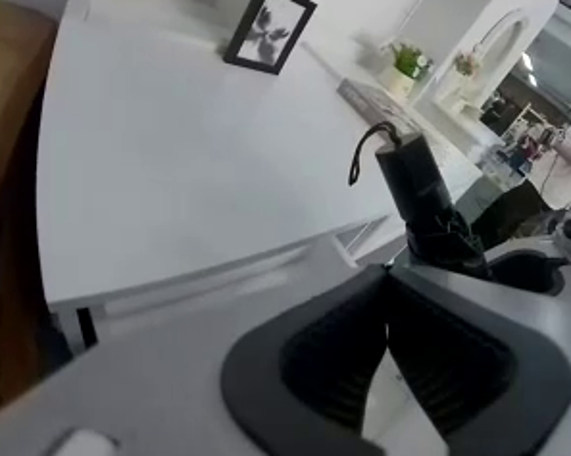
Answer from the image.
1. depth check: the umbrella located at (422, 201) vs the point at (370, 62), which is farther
The point at (370, 62) is further.
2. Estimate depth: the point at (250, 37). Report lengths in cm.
Approximately 42.6 cm.
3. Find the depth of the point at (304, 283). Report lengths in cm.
The camera is 52.4 cm from the point at (304, 283).
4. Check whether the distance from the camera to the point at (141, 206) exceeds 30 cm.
no
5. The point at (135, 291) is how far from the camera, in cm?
20.7 cm or so.
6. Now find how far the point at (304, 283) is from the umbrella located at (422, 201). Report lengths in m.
It's about 0.369 m.
